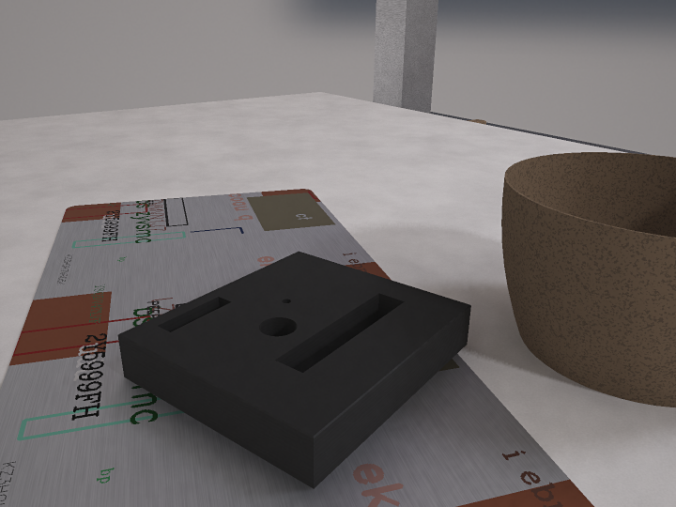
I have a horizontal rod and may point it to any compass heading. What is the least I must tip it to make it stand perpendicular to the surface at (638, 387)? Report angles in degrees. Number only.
21

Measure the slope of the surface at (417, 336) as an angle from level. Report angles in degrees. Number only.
0

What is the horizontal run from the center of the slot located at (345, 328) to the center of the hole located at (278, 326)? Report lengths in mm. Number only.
30

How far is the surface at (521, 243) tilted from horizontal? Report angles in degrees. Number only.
85

